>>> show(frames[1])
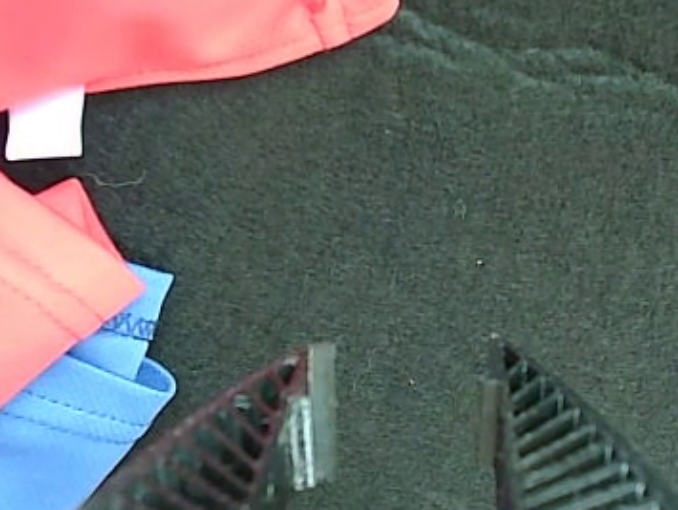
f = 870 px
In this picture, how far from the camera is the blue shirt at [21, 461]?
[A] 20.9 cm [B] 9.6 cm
A
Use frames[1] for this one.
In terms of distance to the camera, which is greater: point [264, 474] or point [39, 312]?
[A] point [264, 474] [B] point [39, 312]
B
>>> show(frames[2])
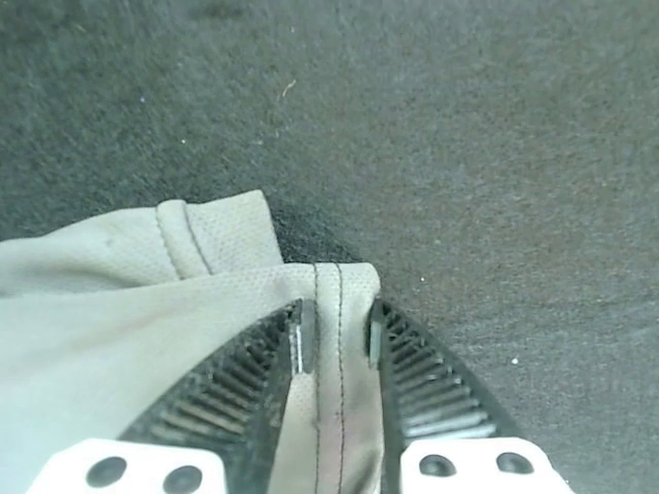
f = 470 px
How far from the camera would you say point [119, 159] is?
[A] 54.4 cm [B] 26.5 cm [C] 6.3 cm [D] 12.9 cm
D
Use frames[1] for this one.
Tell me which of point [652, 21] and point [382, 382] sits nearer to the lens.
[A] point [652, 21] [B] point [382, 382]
A
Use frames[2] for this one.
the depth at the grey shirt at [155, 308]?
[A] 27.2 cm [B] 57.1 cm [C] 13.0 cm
C
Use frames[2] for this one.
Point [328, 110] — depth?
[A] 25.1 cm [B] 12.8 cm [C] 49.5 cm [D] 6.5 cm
B
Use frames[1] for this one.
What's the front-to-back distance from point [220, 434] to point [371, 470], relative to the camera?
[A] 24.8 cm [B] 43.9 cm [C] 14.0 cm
C
